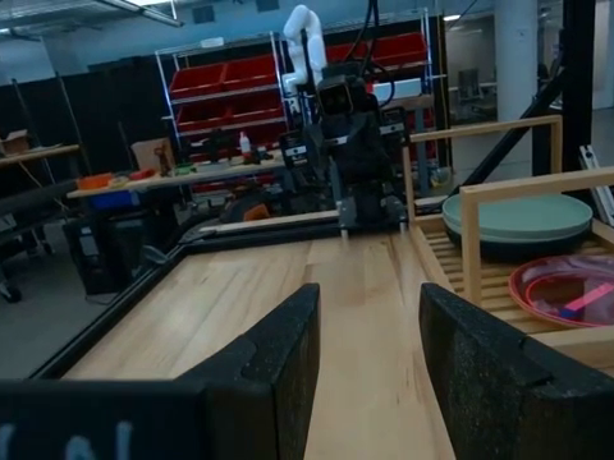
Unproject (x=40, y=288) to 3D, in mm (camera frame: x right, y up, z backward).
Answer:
(-2180, -479, -3550)

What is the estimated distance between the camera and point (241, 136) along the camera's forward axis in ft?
9.88

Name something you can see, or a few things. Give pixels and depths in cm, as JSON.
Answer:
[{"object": "pink plate", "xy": [594, 288], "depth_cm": 42.9}, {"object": "mint plate", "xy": [517, 214], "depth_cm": 54.7}]

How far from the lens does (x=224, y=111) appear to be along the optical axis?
3.91 m

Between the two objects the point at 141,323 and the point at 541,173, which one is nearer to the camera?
the point at 141,323

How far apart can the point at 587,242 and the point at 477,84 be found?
424.6 centimetres

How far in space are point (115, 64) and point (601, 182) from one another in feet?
14.80

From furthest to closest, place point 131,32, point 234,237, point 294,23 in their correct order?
point 131,32, point 294,23, point 234,237

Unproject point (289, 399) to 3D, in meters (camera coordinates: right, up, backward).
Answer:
(-0.003, -0.027, -0.067)

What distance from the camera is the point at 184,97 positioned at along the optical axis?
386.8 centimetres

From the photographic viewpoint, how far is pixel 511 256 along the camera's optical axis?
1.703 feet

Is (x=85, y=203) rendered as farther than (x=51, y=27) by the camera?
No

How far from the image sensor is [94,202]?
3246 millimetres

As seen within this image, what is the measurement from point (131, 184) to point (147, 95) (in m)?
1.36

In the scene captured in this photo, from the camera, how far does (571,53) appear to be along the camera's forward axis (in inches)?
25.16

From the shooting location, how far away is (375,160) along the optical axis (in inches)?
27.60

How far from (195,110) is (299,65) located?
72.97 inches

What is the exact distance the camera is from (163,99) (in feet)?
13.17
